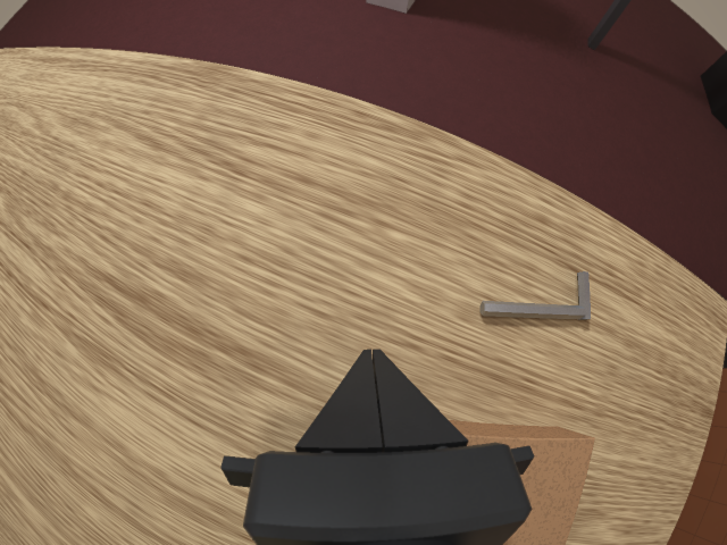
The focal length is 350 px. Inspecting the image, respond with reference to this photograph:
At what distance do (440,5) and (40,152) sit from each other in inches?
72.95

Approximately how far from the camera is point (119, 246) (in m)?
0.19

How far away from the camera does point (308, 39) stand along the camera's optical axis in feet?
4.19

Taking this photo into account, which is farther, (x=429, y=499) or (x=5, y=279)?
(x=5, y=279)

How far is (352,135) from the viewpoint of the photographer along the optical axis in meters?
0.21

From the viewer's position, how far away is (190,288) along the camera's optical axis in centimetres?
18.5

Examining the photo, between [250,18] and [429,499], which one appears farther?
[250,18]

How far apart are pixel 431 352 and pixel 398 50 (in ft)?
4.86

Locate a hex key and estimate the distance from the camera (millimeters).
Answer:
(544, 309), 184 millimeters

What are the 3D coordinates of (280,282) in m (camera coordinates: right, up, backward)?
(-0.046, -0.005, -0.188)

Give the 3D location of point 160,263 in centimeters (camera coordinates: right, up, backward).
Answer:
(-12.4, 0.5, -18.7)

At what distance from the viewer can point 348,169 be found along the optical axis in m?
0.20

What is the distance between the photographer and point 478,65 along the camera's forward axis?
1.28 metres

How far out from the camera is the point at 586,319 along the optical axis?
18.7cm

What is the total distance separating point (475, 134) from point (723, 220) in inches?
65.37

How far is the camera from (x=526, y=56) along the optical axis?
1.33 metres

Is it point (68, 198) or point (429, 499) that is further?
point (68, 198)

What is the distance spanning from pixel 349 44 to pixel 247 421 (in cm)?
153.0
